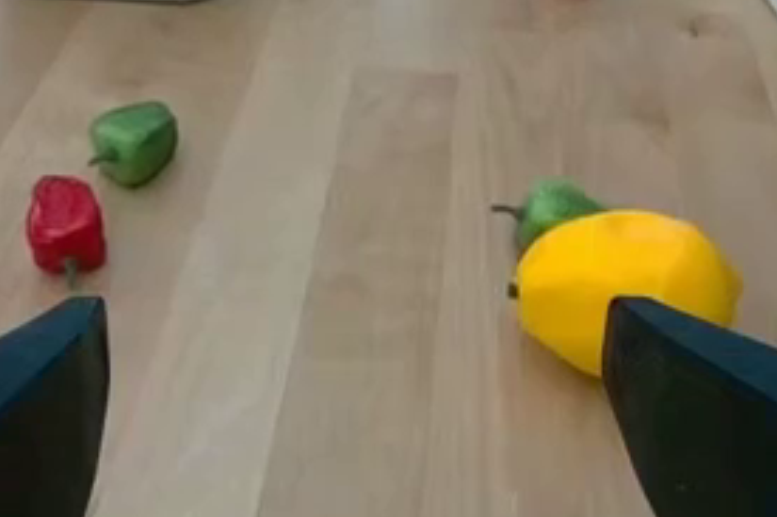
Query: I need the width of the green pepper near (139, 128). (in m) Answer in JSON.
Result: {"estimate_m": 0.034}
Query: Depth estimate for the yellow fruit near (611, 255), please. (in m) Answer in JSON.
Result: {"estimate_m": 0.284}
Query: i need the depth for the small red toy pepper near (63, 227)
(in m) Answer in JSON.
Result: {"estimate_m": 0.326}
